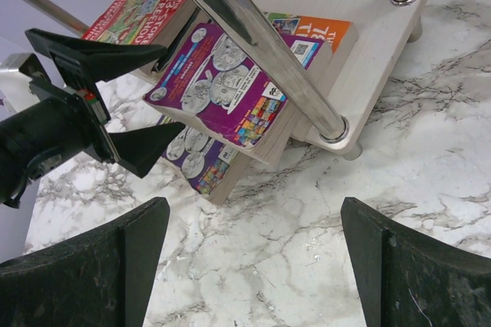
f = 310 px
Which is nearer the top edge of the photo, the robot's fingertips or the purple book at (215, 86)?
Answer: The purple book at (215, 86).
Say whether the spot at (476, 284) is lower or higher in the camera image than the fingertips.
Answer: Lower.
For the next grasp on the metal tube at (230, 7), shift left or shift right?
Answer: Left.
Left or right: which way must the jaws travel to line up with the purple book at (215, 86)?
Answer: Left.
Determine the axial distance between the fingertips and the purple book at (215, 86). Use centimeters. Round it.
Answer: Roughly 20 centimeters.
